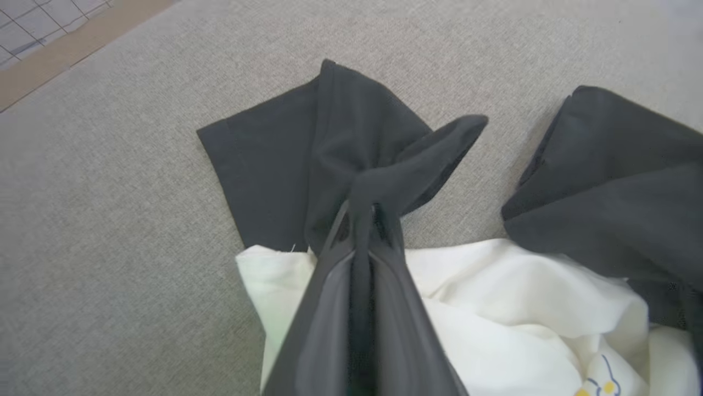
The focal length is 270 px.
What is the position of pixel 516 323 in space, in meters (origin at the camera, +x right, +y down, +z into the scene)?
(0.080, 0.065, 0.127)

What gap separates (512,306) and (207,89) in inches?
8.20

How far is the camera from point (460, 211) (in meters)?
0.158

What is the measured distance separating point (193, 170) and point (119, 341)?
91 millimetres

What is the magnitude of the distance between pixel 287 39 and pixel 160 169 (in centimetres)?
11.9

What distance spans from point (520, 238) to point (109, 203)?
0.217 metres

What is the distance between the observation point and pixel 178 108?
6.34 inches

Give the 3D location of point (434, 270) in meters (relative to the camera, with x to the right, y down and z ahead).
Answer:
(0.044, 0.042, 0.138)

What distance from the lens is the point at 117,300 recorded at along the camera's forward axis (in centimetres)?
12.8

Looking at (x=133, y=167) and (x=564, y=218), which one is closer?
(x=564, y=218)

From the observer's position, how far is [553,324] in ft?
0.404

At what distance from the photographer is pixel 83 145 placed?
0.147 m

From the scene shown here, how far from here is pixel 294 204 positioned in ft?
0.488

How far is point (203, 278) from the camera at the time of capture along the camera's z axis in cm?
13.7

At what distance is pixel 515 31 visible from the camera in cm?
19.8

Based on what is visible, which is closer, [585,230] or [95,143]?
[585,230]

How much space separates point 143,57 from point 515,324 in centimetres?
26.3

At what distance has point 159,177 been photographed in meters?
0.147

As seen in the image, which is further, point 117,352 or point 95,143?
point 95,143

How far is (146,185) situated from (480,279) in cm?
18.1

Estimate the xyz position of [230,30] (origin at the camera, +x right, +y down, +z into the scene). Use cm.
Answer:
(-8.1, -10.9, 18.3)
